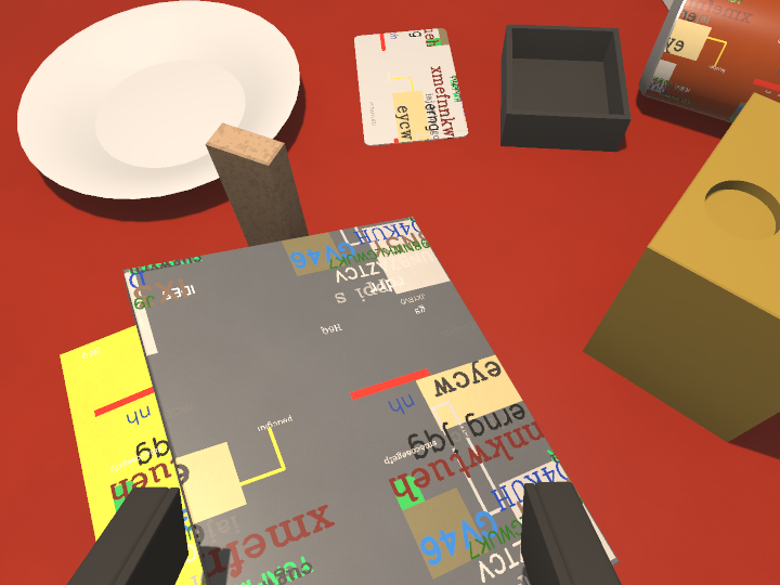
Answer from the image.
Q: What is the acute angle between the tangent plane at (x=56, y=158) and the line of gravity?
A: 63 deg
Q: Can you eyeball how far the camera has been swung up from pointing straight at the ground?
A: 29 deg
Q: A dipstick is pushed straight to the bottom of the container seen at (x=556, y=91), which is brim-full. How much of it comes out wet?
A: 1.9 centimeters
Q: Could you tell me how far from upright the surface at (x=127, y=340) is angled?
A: 90 deg
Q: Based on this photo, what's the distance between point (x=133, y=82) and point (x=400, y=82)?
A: 14.7 centimeters
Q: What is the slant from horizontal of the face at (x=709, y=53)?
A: 66 deg
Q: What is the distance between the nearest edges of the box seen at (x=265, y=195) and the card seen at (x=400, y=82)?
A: 6.9 centimeters
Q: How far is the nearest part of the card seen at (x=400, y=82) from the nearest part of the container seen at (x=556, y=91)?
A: 1.7 centimeters
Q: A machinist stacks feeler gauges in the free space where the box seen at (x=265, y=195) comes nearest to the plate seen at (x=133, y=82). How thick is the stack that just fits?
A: 2.5 centimeters
